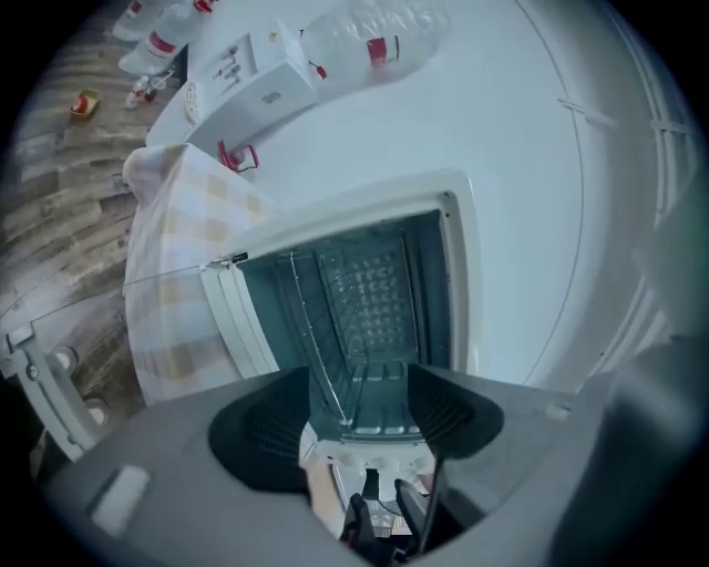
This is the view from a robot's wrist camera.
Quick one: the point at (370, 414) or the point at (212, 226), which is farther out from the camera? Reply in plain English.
Of the point at (212, 226) and the point at (370, 414), the more remote from the camera is the point at (370, 414).
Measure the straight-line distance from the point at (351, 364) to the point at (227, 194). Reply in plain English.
The distance of the point at (351, 364) from the point at (227, 194) is about 0.445 m.
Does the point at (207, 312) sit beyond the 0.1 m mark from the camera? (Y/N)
Y
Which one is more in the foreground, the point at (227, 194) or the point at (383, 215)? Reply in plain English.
In this photo, of the point at (227, 194) and the point at (383, 215), the one closer to the camera is the point at (383, 215).
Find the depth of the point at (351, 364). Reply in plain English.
In this image, the depth of the point at (351, 364) is roughly 0.415 m.
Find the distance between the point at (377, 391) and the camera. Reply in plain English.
In this image, the depth of the point at (377, 391) is roughly 0.321 m.
